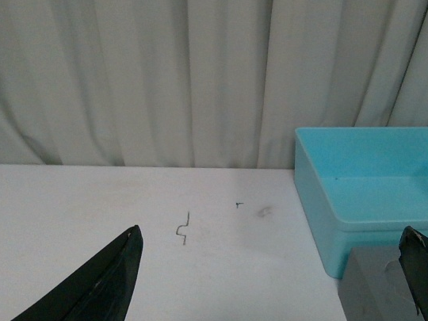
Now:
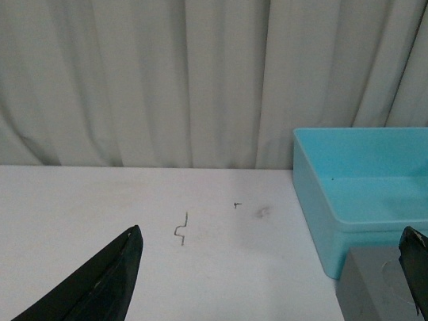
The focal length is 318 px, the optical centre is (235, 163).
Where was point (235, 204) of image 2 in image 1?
[237, 204]
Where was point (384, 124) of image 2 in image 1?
[386, 124]
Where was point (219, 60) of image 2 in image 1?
[221, 60]
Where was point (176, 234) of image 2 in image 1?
[178, 233]
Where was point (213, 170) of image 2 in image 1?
[215, 170]
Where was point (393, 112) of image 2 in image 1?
[395, 112]
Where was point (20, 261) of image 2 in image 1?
[22, 260]
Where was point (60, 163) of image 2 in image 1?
[62, 162]
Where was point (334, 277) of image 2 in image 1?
[335, 277]
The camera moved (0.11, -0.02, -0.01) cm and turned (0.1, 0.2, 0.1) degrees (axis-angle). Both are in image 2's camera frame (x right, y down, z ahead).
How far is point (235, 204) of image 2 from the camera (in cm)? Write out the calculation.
Match in image 1: (237, 204)
Lens distortion: small
Without the rotation = (237, 204) rotated by (-0.1, -0.2, -0.1) degrees = (236, 205)
Parallax in x = 236 - 235 = 1 px, too small to triangulate
Depth by eye ≈ 52.6 cm
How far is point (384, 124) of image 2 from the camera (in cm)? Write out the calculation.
Match in image 1: (386, 124)
Lens distortion: small
Without the rotation = (386, 124) rotated by (-0.1, -0.2, -0.1) degrees = (385, 124)
Parallax in x = 385 - 384 = 1 px, too small to triangulate
Depth by eye ≈ 57.0 cm
